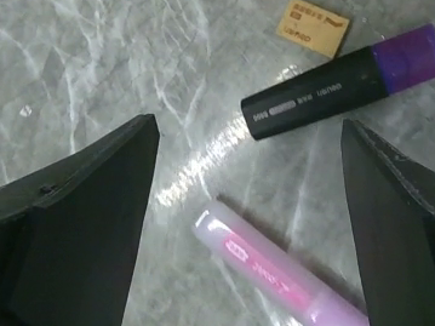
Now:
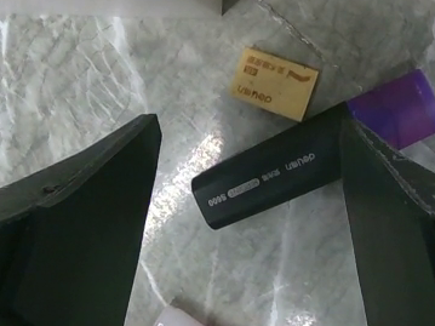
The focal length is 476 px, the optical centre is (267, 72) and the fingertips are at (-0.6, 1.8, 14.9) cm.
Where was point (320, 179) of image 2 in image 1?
[343, 108]
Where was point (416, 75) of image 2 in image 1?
[428, 28]
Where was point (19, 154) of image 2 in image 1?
[105, 72]
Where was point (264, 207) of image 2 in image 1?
[297, 126]
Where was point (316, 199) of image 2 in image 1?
[338, 123]
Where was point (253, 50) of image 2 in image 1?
out of view
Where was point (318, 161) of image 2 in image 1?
[343, 91]
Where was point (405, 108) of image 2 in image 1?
[417, 55]
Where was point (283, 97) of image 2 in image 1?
[320, 37]
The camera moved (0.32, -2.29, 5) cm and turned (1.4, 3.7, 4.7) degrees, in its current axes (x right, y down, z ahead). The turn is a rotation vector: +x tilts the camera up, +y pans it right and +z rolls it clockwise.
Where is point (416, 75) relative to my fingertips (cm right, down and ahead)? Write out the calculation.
Same point in image 1: (428, 28)
Lens distortion: small
With the camera's turn undone = (428, 28) rotated by (-1.4, -3.7, -4.7) degrees = (391, 29)
Parallax in y = 29 - 75 = -46 px
Pixels from centre = 29 - 72 = -43 px
Depth = (focal length * move down - pixels from centre * move ahead) / parallax = (476 * (-2.29) - (-43) * 5) / (-46) = (-1090.04 - (-215)) / (-46) = -875.04 / (-46) = 19.0 cm
Right of the camera = (x - centre x) * depth / focal length = (416 - 267) * 19.0 / 476 = 5.9 cm
Down from the camera = (y - centre y) * depth / focal length = (75 - 72) * 19.0 / 476 = 0.1 cm
Offset = (right, down, depth) - fingertips = (5.9, 0.1, 19.0) - (-0.6, 1.8, 14.9) = (6.5, -1.7, 4.1) cm
If I closed now, would that point be between the fingertips? no
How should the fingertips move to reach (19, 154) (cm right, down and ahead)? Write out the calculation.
Same point in image 1: (105, 72)
Lens distortion: small
With the camera's turn undone = (105, 72) rotated by (-1.4, -3.7, -4.7) degrees = (71, 99)
Parallax in y = 99 - 154 = -55 px
Pixels from centre = 99 - 72 = 27 px
Depth = (focal length * move down - pixels from centre * move ahead) / parallax = (476 * (-2.29) - 27 * 5) / (-55) = (-1090.04 - 135) / (-55) = -1225.04 / (-55) = 22.3 cm
Right of the camera ~ -11.8 cm
Down from the camera ~ 3.9 cm
Offset = (right, down, depth) - fingertips = (-11.8, 3.9, 22.3) - (-0.6, 1.8, 14.9) = (-11.2, 2.1, 7.4) cm
If I closed now, would that point be between the fingertips? no
